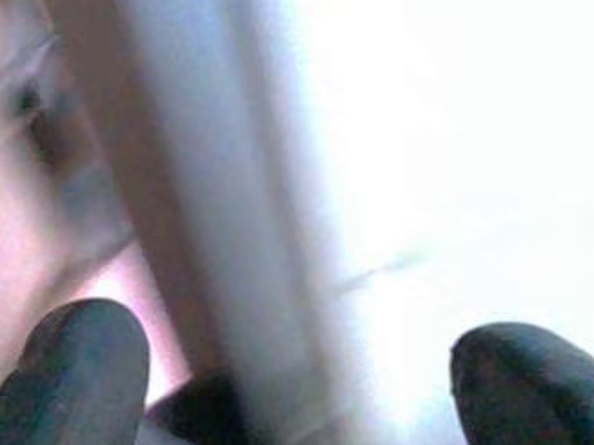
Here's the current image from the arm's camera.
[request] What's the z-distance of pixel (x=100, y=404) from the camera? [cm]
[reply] 7.9 centimetres
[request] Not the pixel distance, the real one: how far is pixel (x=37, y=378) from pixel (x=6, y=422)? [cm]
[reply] 0.8 centimetres
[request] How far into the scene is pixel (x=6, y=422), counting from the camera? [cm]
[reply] 6.7 centimetres
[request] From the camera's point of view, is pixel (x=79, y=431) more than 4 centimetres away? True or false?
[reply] True
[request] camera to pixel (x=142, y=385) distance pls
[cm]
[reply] 10.2 centimetres
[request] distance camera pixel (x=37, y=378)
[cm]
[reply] 7.4 centimetres
